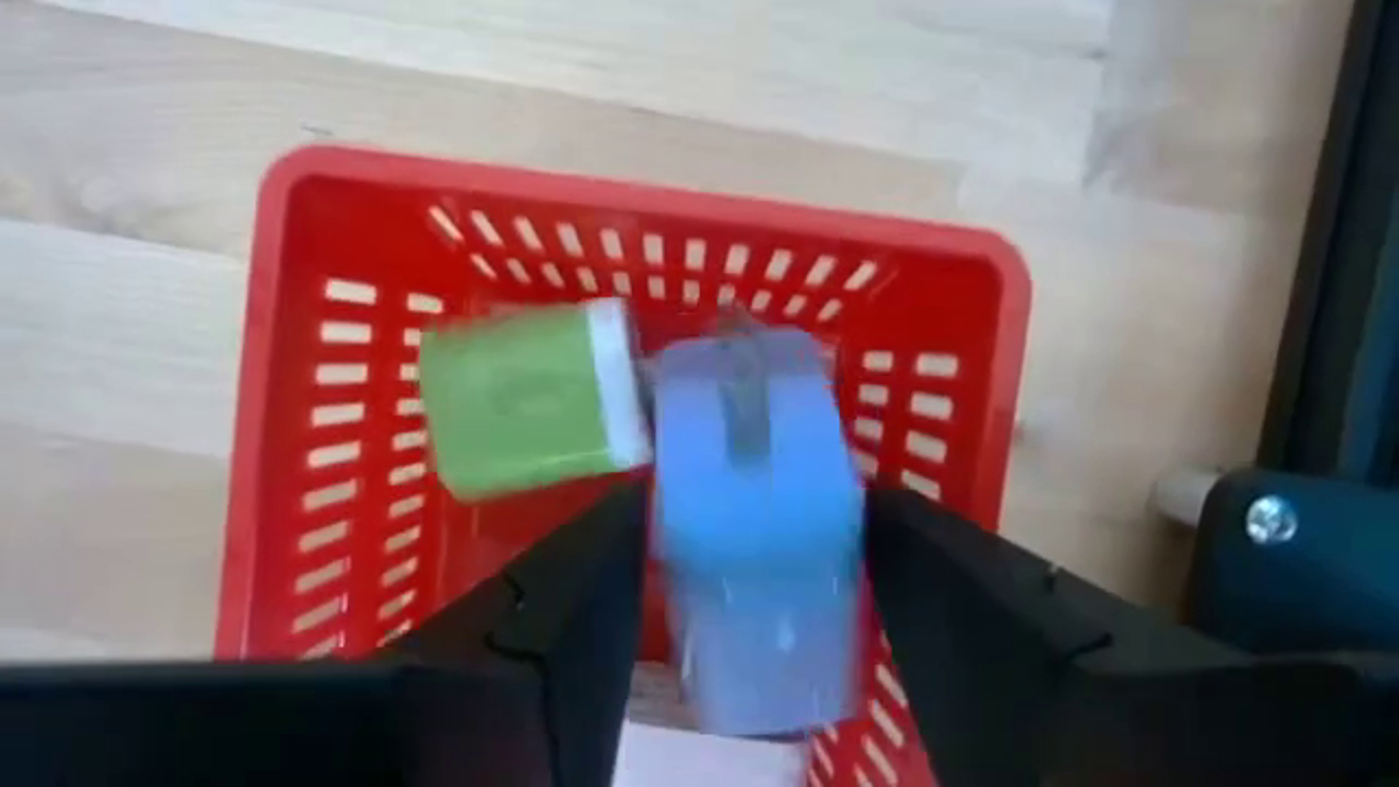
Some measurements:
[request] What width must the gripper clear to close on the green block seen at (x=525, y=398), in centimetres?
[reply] about 3.7 centimetres
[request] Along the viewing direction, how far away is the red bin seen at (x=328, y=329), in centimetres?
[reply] about 11.5 centimetres
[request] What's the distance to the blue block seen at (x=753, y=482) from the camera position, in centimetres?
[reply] about 10.3 centimetres
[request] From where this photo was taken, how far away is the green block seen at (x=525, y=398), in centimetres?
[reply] about 12.3 centimetres
